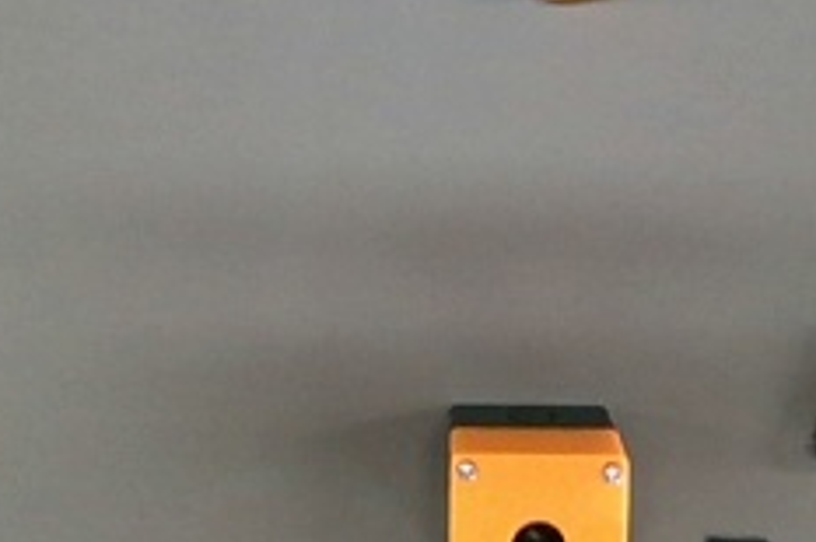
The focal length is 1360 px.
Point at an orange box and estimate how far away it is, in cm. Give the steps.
Position in the image: (541, 473)
Edge pixels: (450, 524), (628, 524)
Apparent size = 628 - 450 = 178 px
Physical size ~ 7.3 cm
Depth = focal length * physical size / apparent size = 1360 * 7.3 / 178 = 55.8 cm
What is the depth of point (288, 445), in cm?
61.0
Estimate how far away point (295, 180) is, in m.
0.599
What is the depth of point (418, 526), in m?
0.612
